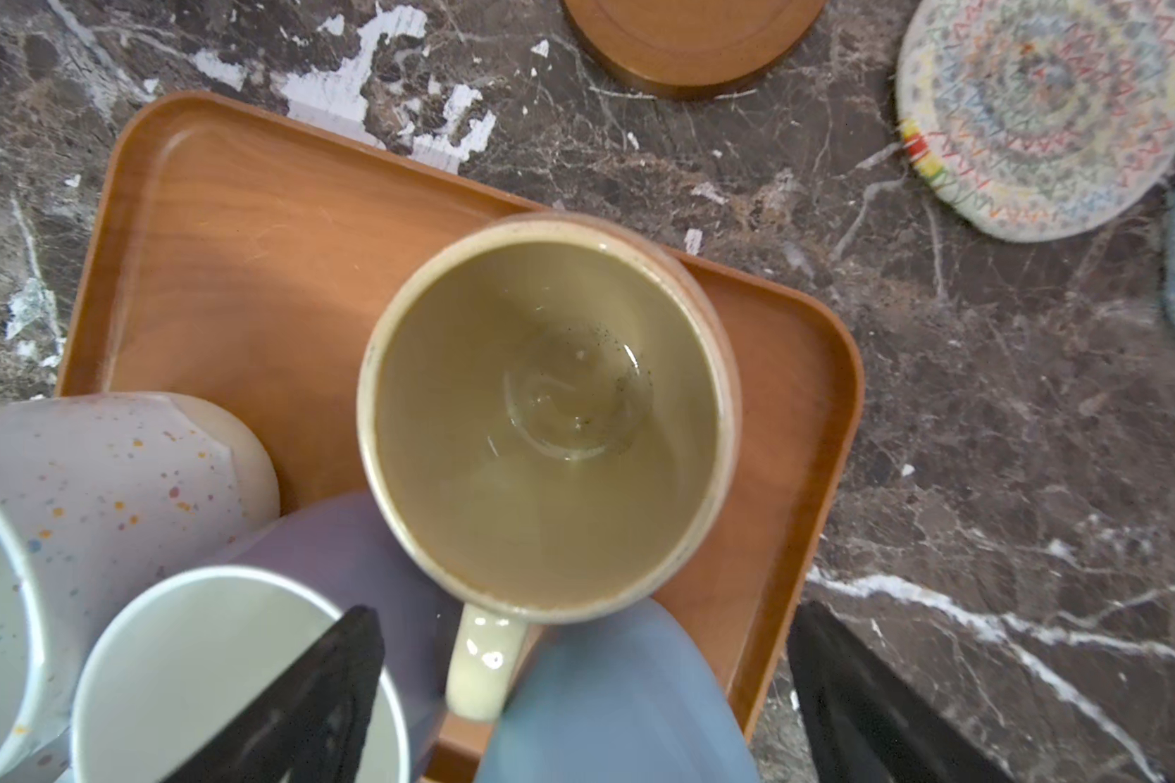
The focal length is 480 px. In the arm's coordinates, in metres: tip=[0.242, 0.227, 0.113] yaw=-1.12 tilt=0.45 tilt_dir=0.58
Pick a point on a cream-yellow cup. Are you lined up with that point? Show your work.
Cream-yellow cup: pixel (551, 400)
Going straight down, the gripper lands at: (581, 591)
Offset right in the picture ~ -0.016 m
Offset up in the picture ~ 0.033 m
Picture right, in the arm's axes = (cos(yaw), sin(yaw)) = (cos(-1.12), sin(-1.12)) = (0.436, -0.900)
Picture up, in the arm's axes = (-sin(yaw), cos(yaw)) = (0.900, 0.436)
Move = offset right * picture right + offset up * picture up = -0.016 * (0.436, -0.900) + 0.033 * (0.900, 0.436) = (0.023, 0.029) m
Goal = tip + move = (0.242, 0.227) + (0.023, 0.029) = (0.265, 0.256) m
Distance to move = sqrt(0.023**2 + 0.029**2) = 0.037 m
Lined up (within 0.02 m)? 0.037 >= 0.02, so no
